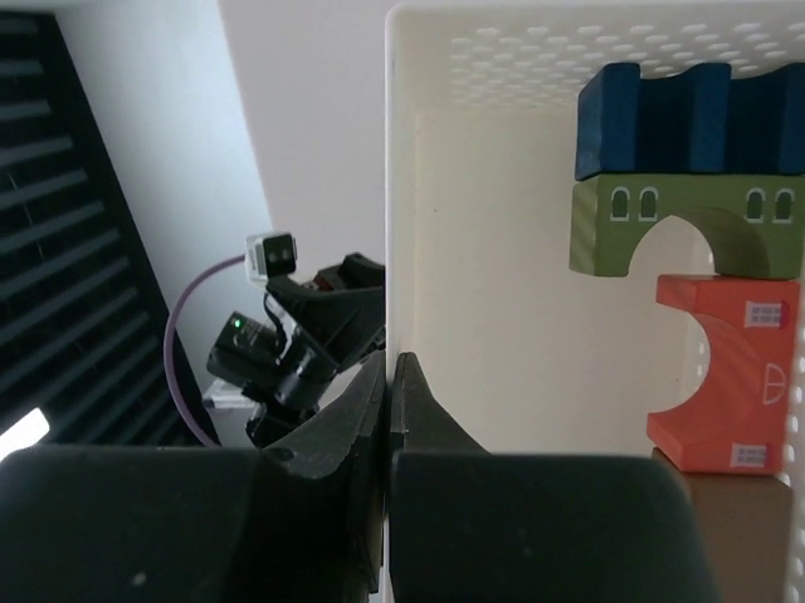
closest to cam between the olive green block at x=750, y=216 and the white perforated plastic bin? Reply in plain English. The olive green block sits closer.
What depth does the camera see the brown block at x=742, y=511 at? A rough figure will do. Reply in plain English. About 18 centimeters from the camera.
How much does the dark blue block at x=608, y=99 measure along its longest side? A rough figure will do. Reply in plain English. Estimated 3 centimeters.
